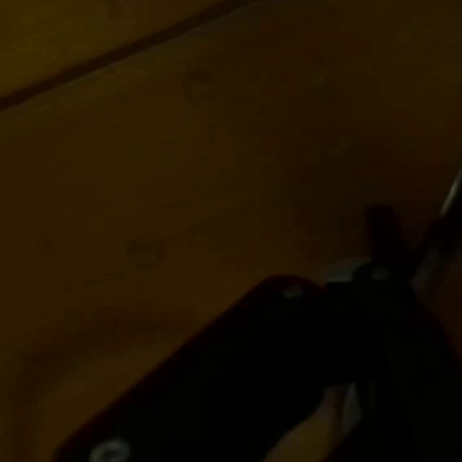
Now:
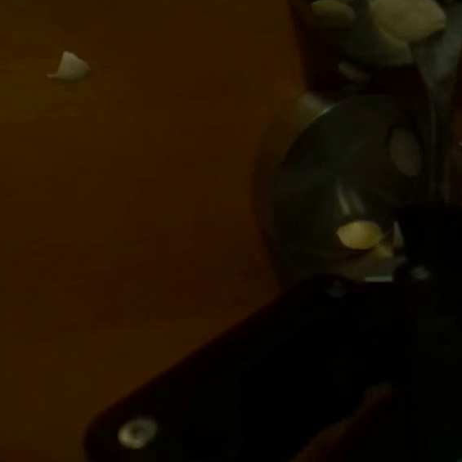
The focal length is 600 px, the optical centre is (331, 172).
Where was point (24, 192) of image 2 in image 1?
out of view
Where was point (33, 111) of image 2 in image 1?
out of view
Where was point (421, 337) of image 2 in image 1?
on the gripper
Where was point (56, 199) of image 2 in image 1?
out of view
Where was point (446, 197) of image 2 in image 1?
moved
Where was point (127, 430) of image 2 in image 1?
on the gripper
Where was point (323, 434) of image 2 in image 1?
on the gripper
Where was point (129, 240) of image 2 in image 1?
out of view
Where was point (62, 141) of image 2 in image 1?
out of view
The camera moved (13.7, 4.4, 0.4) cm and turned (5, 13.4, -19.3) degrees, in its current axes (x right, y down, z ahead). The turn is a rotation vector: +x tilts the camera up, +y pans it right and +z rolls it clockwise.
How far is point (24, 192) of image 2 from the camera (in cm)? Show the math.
Same point in image 1: out of view, so can't triangulate
Estimated depth ≈ 19.7 cm
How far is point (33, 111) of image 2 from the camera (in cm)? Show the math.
Same point in image 1: out of view, so can't triangulate
Estimated depth ≈ 19.1 cm
